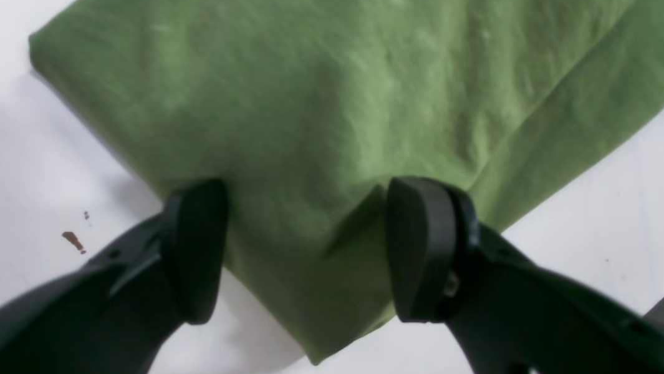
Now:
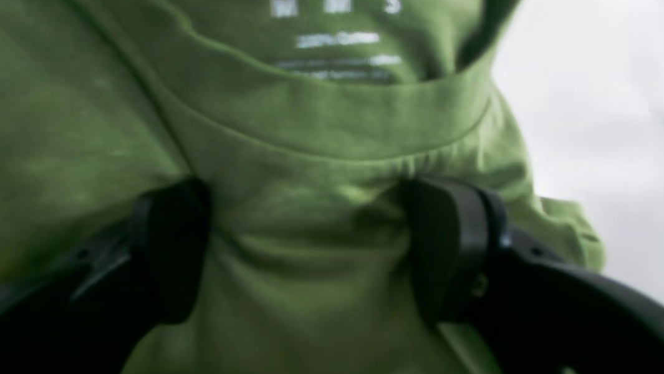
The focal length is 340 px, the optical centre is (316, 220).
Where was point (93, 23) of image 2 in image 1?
out of view
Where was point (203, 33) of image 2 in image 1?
out of view
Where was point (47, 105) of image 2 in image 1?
out of view
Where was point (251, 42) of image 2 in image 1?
out of view
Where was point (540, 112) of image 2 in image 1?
out of view
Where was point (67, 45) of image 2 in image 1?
out of view
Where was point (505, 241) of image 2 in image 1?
on the gripper
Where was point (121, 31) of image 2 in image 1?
out of view
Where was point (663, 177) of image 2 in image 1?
out of view
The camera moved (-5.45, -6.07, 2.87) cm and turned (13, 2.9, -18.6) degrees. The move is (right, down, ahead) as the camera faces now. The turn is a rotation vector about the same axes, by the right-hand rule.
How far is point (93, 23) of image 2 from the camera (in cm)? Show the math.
Same point in image 1: out of view, so can't triangulate
Estimated depth ≈ 9.9 cm
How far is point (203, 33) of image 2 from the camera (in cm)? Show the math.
Same point in image 1: out of view, so can't triangulate
Estimated depth ≈ 9.7 cm
